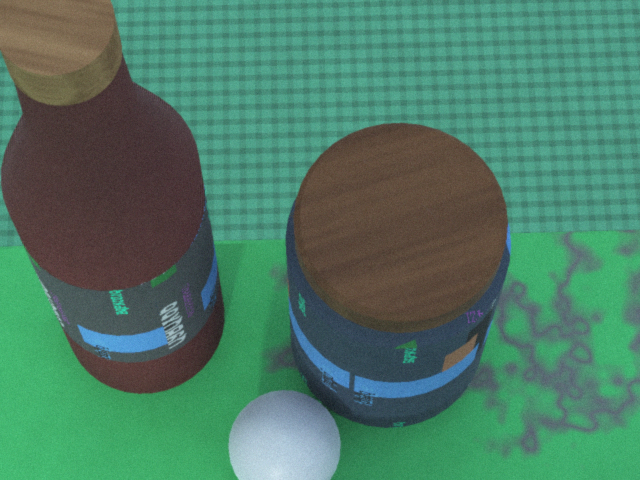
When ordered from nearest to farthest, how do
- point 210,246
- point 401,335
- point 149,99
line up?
1. point 149,99
2. point 401,335
3. point 210,246

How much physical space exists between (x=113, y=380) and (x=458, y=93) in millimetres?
973

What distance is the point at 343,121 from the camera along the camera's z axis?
1.528 m

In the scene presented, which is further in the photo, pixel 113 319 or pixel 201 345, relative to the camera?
pixel 201 345

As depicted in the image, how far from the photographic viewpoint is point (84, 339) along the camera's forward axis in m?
0.568

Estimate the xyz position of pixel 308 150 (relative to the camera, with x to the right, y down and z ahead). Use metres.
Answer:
(-0.011, -0.082, 1.518)

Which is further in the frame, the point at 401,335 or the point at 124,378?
the point at 124,378

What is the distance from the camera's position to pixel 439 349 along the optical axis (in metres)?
0.525

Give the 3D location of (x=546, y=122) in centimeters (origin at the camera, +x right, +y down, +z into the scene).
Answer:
(20.9, -10.8, 152.8)

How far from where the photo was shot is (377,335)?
0.515 m

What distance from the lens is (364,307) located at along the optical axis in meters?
0.501

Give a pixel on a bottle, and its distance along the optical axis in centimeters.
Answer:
[108, 200], 46.8 centimeters

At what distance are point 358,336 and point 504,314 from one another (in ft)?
0.412

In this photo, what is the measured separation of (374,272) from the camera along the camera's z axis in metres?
0.504

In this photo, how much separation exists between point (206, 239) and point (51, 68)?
137 millimetres

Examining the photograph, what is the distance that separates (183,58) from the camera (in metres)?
1.552

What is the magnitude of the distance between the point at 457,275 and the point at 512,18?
1095 mm

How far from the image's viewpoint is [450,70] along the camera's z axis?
5.077ft

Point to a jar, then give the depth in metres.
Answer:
[394, 272], 0.504 metres
